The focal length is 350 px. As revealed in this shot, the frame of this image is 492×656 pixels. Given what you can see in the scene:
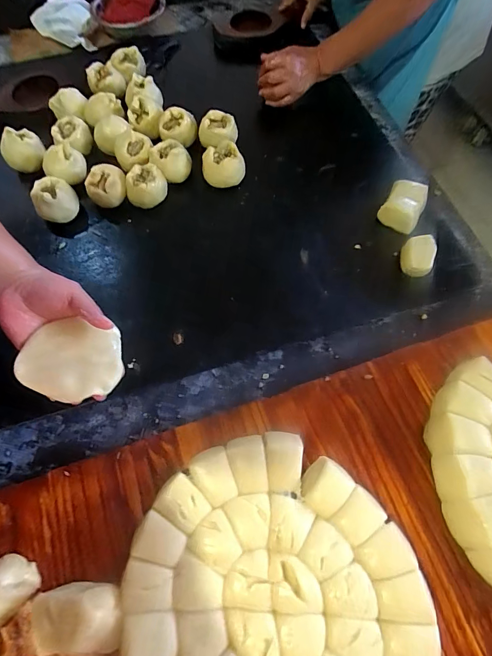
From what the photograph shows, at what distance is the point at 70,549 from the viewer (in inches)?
15.83

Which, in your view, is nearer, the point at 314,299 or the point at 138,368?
the point at 138,368

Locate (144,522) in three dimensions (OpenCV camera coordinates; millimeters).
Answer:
(-113, 218, 384)

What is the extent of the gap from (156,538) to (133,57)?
3.172ft

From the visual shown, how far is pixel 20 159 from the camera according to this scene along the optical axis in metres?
0.693

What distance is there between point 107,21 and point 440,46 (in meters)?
0.807

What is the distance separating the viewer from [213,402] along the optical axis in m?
0.538

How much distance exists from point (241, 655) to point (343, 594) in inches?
4.56

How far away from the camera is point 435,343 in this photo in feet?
1.726

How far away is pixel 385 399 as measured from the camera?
494 mm

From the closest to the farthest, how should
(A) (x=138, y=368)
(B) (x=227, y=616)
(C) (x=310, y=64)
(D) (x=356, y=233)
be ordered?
1. (B) (x=227, y=616)
2. (A) (x=138, y=368)
3. (D) (x=356, y=233)
4. (C) (x=310, y=64)

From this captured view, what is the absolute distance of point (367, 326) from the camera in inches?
23.39

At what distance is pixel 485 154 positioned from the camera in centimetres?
185.5

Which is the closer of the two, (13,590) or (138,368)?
(13,590)

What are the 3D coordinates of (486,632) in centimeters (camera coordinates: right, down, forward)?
(26.4, 33.4, 37.8)

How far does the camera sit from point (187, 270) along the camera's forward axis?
0.642m

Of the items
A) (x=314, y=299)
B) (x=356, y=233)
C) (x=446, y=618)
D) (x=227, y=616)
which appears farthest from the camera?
(x=356, y=233)

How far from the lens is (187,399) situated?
538 millimetres

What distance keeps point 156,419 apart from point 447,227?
25.57 inches

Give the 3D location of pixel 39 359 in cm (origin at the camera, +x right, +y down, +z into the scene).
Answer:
(-23.2, 3.6, 39.2)

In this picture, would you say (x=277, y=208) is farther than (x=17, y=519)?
Yes

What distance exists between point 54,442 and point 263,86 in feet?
2.669

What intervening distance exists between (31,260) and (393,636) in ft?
1.800
